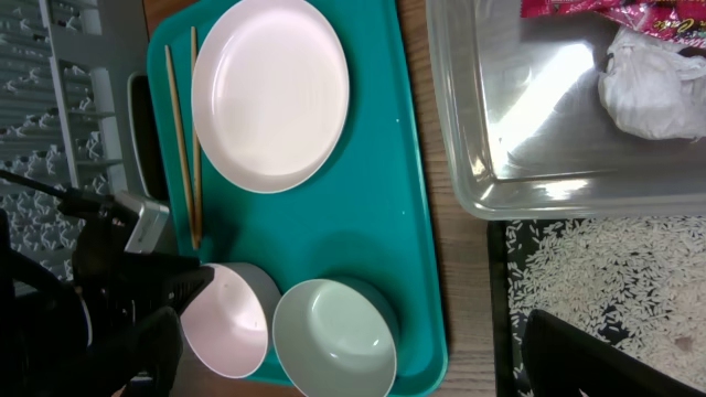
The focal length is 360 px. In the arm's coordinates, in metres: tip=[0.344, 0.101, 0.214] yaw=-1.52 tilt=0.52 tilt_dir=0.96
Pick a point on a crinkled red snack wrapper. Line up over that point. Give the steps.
Crinkled red snack wrapper: pixel (667, 20)
Where the gripper would land: (460, 210)
Error right in the image ≈ 0.110 m
Error up in the image ≈ 0.120 m
Image right, in the arm's axes = (cos(yaw), sin(yaw)) = (cos(-1.52), sin(-1.52)) = (0.051, -0.999)
Image up, in the arm's axes = (-sin(yaw), cos(yaw)) = (0.999, 0.051)
Move = error right × image right + error up × image up = 0.110 × (0.051, -0.999) + 0.120 × (0.999, 0.051) = (0.125, -0.104) m
Target = tip + move = (0.344, 0.101) + (0.125, -0.104) = (0.469, -0.003) m
Distance to move = √(0.125² + (-0.104)²) = 0.163 m
Lined up before moving (within 0.02 m)? 0.163 ≥ 0.02, so no
